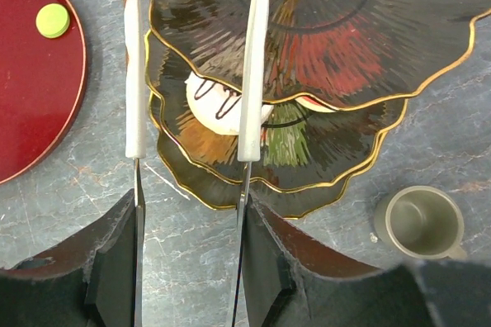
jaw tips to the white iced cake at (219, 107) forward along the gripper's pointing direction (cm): 11.0
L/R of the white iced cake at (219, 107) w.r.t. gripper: right
